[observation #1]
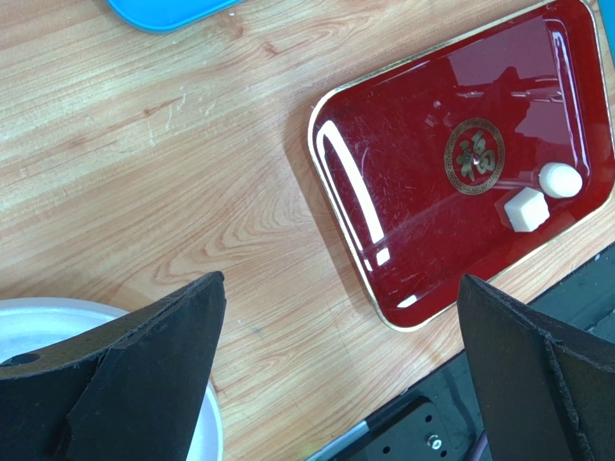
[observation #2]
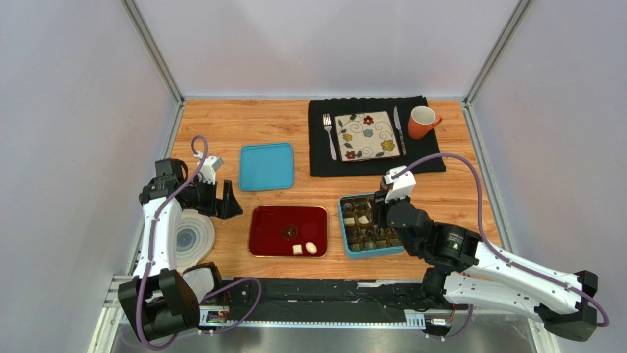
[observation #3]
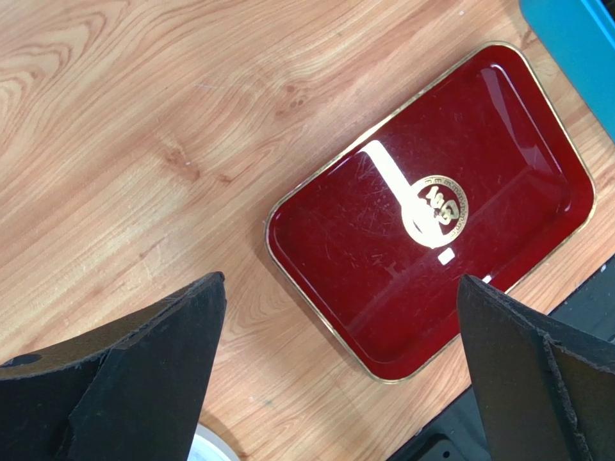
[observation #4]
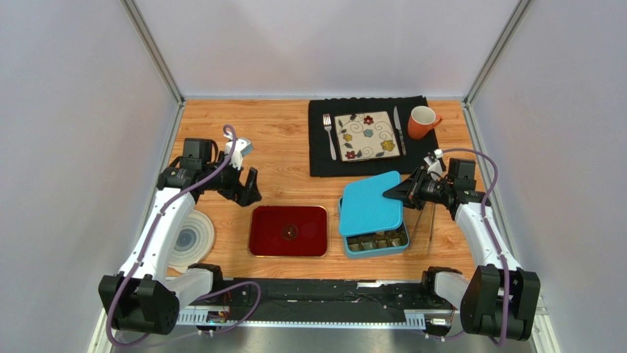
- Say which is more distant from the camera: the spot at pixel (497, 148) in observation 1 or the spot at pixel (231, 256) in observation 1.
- the spot at pixel (497, 148) in observation 1
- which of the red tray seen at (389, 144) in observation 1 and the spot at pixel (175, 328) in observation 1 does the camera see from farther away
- the red tray seen at (389, 144) in observation 1
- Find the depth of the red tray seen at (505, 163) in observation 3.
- 32.2 cm
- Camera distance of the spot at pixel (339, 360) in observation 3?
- 32.2 cm
